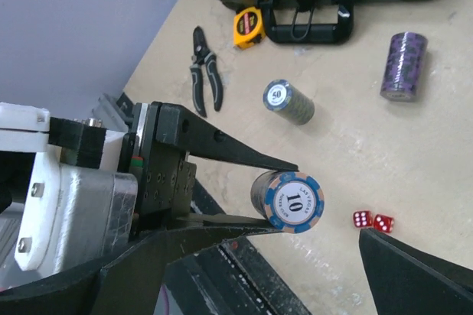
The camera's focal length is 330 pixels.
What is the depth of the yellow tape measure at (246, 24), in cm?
52.1
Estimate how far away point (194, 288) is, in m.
0.476
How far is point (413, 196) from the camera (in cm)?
35.6
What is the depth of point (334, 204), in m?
0.400
